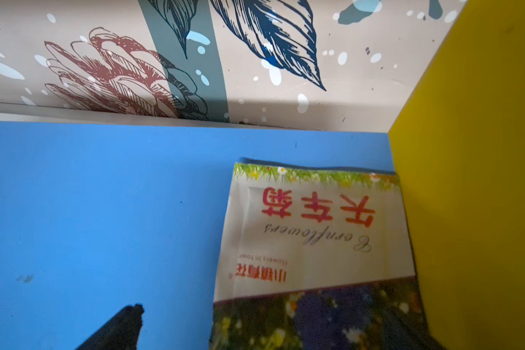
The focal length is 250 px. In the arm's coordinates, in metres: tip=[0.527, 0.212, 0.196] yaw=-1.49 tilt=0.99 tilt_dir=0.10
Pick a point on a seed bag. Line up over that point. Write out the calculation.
Seed bag: pixel (316, 234)
Spot straight below the gripper: (261, 320)
Error right in the image ≈ 0.031 m
Error up in the image ≈ 0.040 m
Image right, in the arm's axes = (cos(yaw), sin(yaw)) = (cos(-1.49), sin(-1.49)) = (0.081, -0.997)
Image up, in the arm's axes = (-sin(yaw), cos(yaw)) = (0.997, 0.081)
Move = error right * image right + error up * image up = 0.031 * (0.081, -0.997) + 0.040 * (0.997, 0.081) = (0.042, -0.028) m
New position = tip + move = (0.527, 0.212) + (0.042, -0.028) = (0.569, 0.184) m
Distance to move = sqrt(0.042^2 + (-0.028)^2) = 0.050 m
Already lined up (within 0.02 m)? 0.050 >= 0.02, so no
